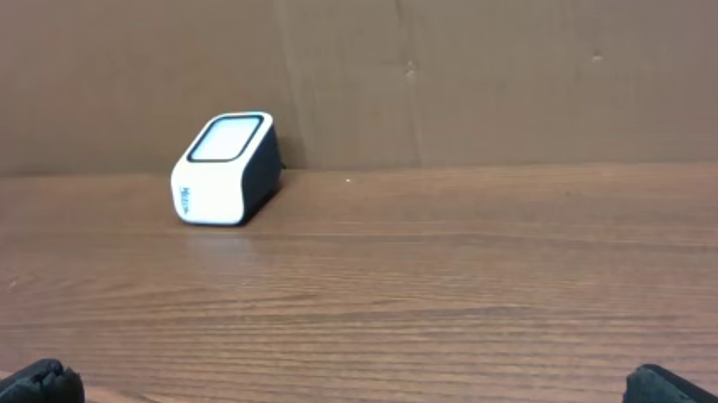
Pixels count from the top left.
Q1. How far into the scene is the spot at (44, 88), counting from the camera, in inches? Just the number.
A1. 31.9

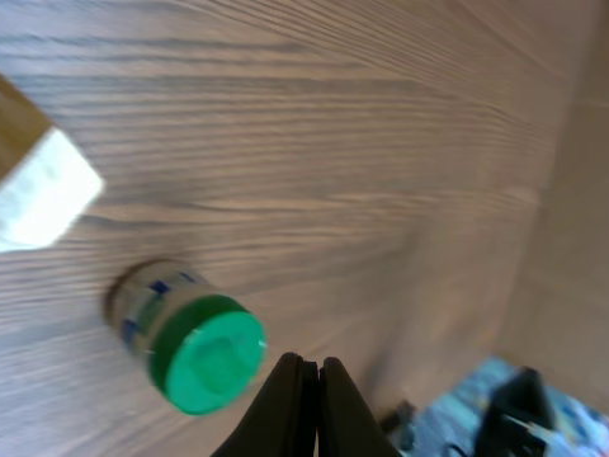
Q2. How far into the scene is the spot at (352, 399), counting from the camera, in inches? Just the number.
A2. 2.8

